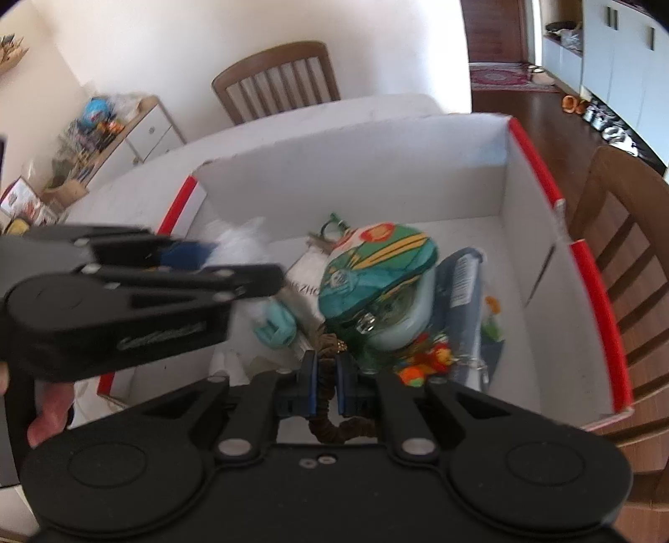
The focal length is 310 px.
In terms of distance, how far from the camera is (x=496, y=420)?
0.06m

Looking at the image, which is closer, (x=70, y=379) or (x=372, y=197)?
(x=70, y=379)

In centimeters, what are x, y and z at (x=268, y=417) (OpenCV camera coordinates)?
(-1.5, 3.2, 7.1)

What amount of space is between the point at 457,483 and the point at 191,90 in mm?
1442

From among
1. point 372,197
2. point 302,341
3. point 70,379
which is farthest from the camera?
point 372,197

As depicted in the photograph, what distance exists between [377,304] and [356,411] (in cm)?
9.5

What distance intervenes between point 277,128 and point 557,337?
50.6 cm

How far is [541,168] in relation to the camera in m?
0.14

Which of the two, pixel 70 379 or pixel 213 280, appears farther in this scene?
pixel 213 280

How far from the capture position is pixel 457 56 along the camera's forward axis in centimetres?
86.9

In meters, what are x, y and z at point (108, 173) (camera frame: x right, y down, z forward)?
(-0.760, -0.388, 0.823)

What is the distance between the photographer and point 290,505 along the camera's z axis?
42mm

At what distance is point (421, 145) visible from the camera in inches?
8.51

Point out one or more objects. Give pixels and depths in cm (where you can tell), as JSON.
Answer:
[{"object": "table", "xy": [307, 117], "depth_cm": 47.6}, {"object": "brown beaded bracelet", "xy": [330, 426]}, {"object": "green snack bag", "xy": [376, 259], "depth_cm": 18.0}, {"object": "teal clip", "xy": [274, 326], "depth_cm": 21.1}, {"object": "dark blue packet", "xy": [460, 288], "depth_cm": 17.1}, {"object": "box", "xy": [533, 278], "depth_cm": 18.4}]

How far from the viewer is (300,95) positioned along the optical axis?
3.366 feet

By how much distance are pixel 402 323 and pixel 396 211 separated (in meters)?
0.13

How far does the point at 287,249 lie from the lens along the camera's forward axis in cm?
31.1

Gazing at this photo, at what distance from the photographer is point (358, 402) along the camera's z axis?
0.311ft
